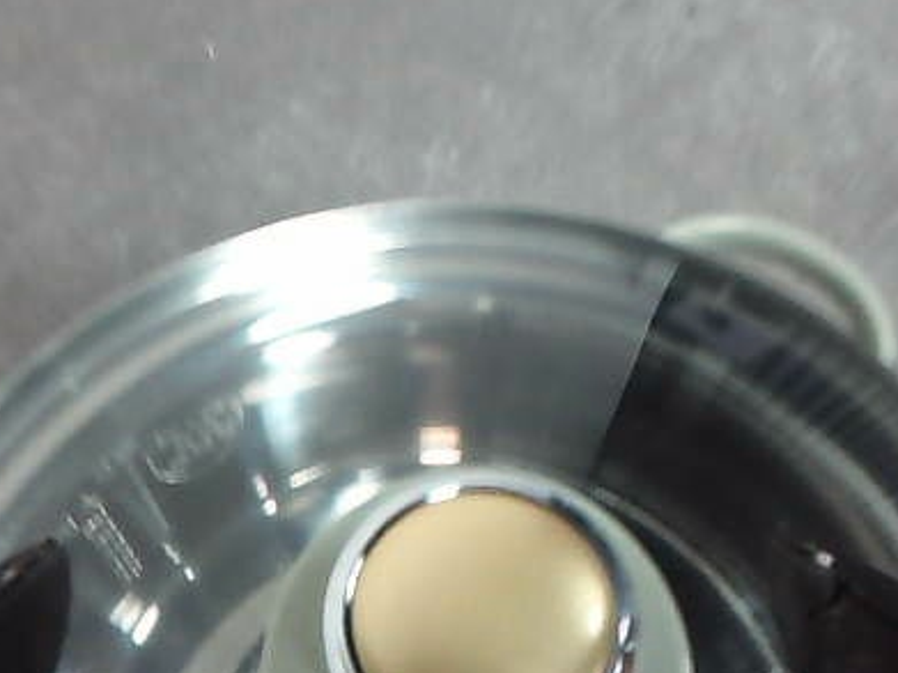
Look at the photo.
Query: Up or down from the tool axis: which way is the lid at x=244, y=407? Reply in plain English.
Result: Move down.
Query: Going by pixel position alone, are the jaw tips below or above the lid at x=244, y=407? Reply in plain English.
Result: The jaw tips appear below the lid at x=244, y=407 in the shot.
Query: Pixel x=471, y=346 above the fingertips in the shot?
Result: Yes.
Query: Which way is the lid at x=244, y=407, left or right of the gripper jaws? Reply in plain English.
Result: Left, no doubt.
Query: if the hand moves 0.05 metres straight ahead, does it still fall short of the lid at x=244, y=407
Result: Yes.
